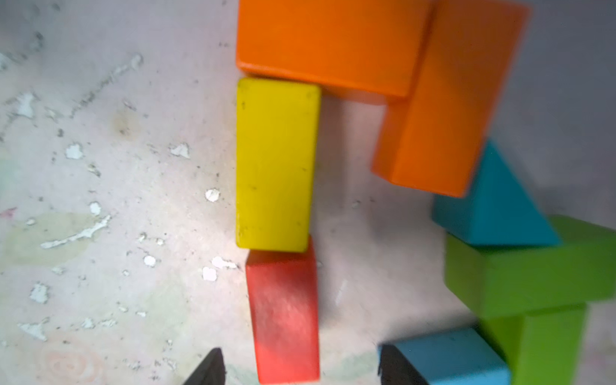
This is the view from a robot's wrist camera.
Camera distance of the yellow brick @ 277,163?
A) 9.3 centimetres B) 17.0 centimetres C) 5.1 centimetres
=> A
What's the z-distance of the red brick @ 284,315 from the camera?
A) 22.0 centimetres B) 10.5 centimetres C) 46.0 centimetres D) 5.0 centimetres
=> B
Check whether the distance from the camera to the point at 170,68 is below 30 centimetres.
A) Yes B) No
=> A
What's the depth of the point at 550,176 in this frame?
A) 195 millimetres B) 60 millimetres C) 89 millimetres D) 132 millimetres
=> D
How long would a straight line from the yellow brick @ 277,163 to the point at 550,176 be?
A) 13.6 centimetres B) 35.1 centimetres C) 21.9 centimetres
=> A
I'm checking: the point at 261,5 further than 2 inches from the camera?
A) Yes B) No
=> A
